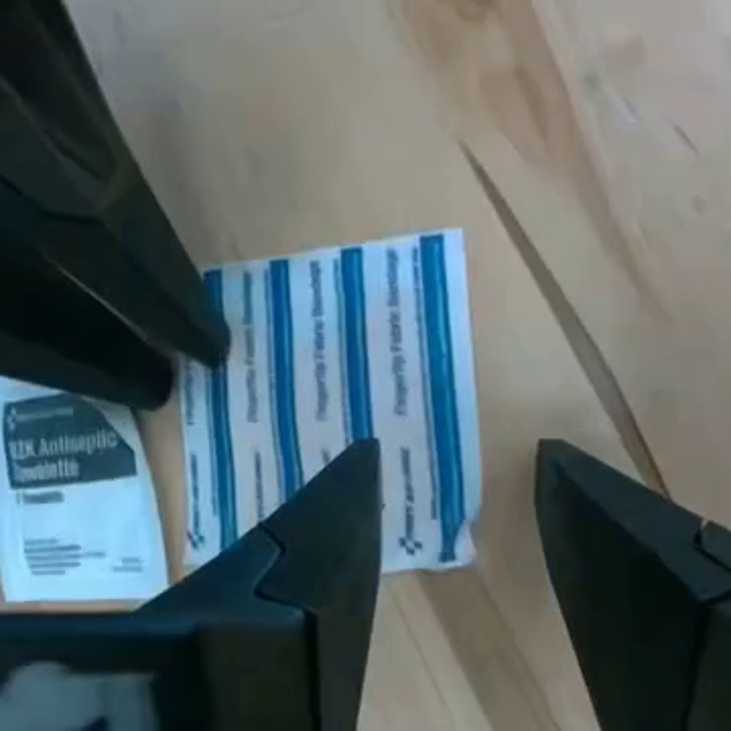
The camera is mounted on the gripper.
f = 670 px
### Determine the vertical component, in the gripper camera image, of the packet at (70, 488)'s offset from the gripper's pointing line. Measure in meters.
down: 0.022 meters

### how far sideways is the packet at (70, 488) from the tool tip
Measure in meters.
left: 0.087 meters

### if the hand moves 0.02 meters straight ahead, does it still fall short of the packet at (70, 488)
yes

